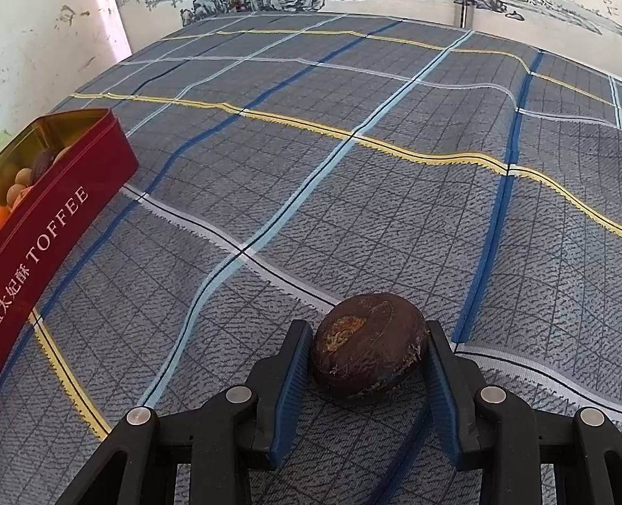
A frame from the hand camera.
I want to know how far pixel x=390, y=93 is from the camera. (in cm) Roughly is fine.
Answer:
25cm
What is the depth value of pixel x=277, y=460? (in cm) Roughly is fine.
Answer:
7cm
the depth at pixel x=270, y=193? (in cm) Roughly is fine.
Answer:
19cm
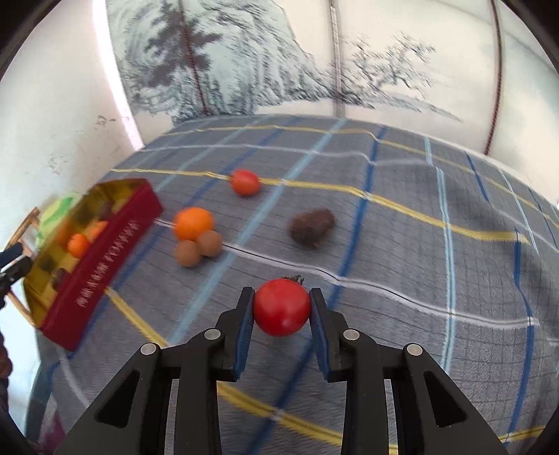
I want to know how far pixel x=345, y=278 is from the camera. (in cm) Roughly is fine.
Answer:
16cm
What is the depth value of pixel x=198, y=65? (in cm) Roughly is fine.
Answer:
55cm
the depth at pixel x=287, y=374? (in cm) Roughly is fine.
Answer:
12cm
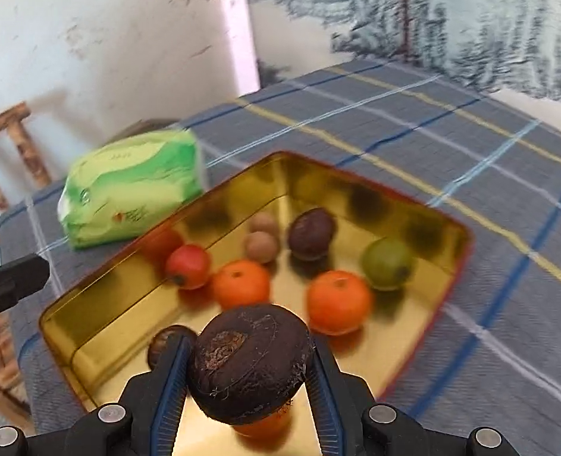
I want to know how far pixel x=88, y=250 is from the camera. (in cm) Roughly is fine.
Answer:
30cm
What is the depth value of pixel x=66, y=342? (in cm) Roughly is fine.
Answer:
21cm
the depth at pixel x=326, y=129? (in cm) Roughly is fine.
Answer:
43cm
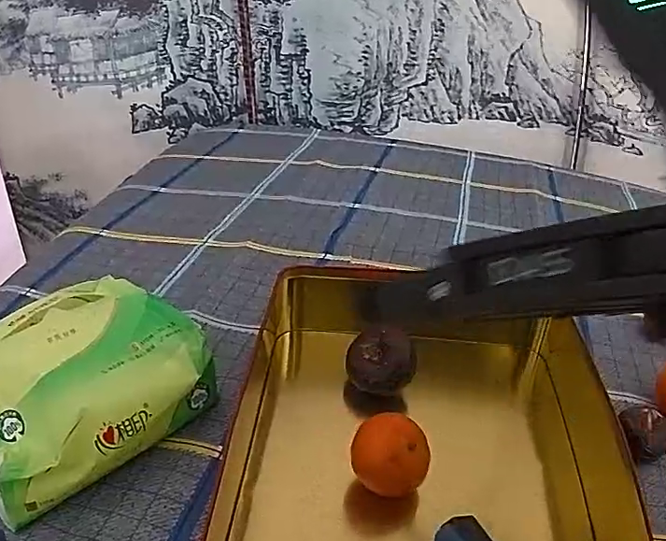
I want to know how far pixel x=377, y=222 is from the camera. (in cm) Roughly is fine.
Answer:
52cm
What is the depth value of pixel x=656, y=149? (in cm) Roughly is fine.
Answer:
78cm
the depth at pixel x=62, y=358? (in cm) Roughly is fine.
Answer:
25cm
